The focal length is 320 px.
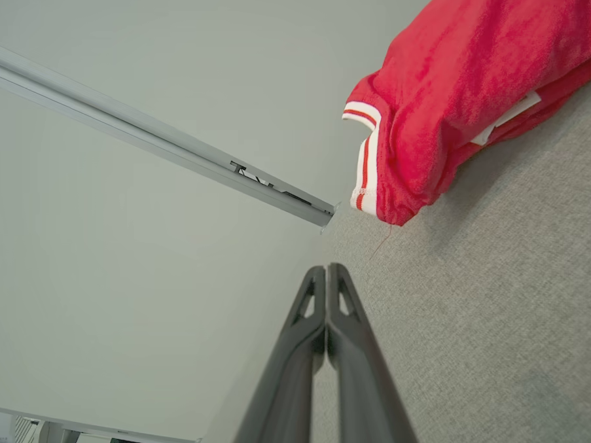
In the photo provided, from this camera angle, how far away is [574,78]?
0.173 m

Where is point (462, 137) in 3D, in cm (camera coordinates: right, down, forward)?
(9.8, -4.9, 18.5)

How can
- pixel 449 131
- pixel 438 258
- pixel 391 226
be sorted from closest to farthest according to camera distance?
pixel 449 131 < pixel 438 258 < pixel 391 226

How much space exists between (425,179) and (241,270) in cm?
70.5

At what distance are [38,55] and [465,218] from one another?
31.27 inches

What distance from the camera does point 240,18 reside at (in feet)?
2.081

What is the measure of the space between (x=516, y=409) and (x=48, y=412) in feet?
4.328

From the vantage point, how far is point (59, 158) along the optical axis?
28.38 inches

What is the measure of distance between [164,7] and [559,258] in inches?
28.45

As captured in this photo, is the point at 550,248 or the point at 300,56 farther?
the point at 300,56

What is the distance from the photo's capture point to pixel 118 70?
660mm

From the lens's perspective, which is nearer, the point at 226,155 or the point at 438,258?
the point at 438,258

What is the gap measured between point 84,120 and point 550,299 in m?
0.793

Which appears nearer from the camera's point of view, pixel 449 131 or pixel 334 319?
pixel 334 319

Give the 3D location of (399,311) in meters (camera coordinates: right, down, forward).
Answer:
(0.079, 0.068, 0.237)

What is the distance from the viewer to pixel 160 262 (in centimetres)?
82.7

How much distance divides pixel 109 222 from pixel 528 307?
0.835 m

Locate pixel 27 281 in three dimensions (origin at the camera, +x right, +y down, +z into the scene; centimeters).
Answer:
(-65.6, 14.7, 82.3)

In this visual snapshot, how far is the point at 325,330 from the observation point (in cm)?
8.0

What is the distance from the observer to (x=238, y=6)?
627 mm

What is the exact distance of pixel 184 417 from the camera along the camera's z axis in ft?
3.463

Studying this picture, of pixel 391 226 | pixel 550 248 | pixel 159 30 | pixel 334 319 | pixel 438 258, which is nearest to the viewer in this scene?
pixel 334 319

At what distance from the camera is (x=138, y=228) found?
791 mm
